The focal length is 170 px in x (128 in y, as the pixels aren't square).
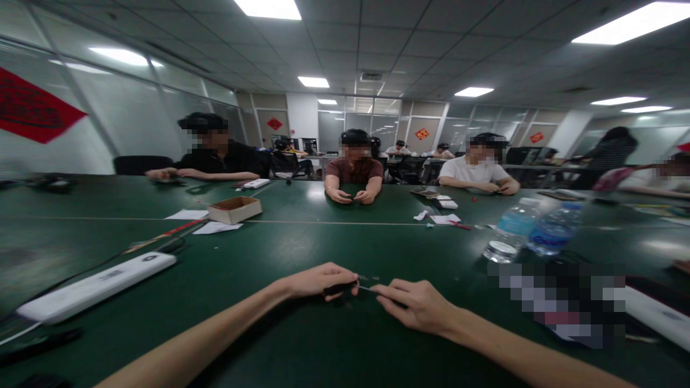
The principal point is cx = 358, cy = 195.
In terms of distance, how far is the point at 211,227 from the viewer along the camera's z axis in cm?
52.5

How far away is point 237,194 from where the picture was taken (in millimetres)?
862

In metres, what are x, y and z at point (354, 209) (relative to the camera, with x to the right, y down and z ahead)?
(-0.018, 0.084, 0.738)

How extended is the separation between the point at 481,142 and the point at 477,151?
8.2 cm

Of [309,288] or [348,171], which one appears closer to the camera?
[309,288]

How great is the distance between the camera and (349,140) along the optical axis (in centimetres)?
106.2

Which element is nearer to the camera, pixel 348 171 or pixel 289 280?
pixel 289 280

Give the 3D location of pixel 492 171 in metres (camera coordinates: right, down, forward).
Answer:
(1.086, -0.247, 1.355)

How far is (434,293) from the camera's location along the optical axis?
26.4 centimetres

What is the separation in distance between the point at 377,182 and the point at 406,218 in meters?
0.42

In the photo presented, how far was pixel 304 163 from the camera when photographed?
3012mm

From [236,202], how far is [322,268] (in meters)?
0.55

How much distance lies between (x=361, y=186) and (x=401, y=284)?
90.5 centimetres

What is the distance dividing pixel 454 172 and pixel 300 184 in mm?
1151

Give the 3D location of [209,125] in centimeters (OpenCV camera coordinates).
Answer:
(-96.5, -59.5, 108.6)

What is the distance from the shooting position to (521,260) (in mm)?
467

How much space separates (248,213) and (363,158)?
0.82 m

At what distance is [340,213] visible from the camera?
0.69m

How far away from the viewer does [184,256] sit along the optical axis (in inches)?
15.52

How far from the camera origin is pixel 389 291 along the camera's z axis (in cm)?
27.1
